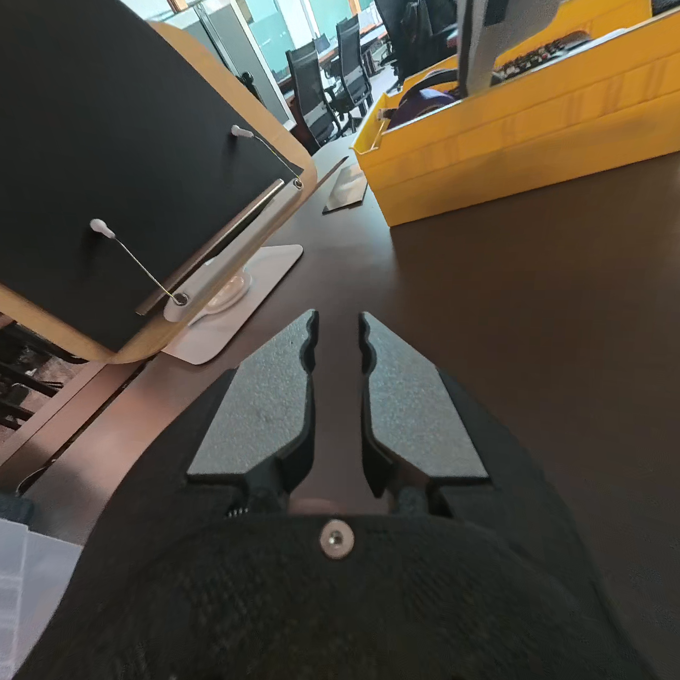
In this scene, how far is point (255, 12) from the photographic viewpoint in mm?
4726

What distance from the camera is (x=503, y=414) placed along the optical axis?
0.552 feet

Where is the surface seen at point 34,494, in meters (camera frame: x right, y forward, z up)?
(-0.328, 0.306, -0.166)

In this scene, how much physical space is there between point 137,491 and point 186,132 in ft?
1.18

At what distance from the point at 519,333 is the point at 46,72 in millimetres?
447

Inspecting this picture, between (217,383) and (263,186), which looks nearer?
(217,383)

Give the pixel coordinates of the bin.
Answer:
(515, 154)

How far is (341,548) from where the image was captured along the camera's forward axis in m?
0.05

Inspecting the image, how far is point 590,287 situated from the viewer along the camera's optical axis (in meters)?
0.20

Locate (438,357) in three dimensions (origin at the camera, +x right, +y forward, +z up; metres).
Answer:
(0.073, 0.212, -0.013)

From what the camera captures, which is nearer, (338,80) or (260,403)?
(260,403)

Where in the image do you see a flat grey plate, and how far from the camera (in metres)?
(346, 191), 0.502 metres

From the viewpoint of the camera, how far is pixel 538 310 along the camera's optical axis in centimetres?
20.3

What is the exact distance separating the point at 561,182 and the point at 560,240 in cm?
9.4

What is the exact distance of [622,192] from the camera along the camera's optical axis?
0.24 m

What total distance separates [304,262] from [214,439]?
1.155ft

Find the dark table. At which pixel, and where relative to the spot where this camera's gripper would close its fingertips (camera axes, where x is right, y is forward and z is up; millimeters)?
(478,331), offset (103, 59, -8)

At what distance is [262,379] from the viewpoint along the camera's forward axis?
0.297 feet

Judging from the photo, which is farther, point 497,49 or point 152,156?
point 152,156

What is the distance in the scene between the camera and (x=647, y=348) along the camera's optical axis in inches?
6.26
